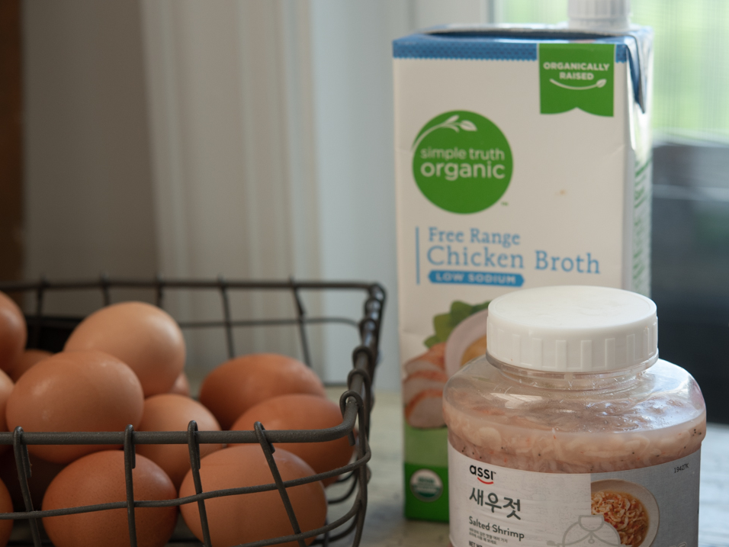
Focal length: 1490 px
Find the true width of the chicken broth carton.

Probably around 10.4 cm.

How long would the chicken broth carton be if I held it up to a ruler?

It comes to about 19.8 cm.

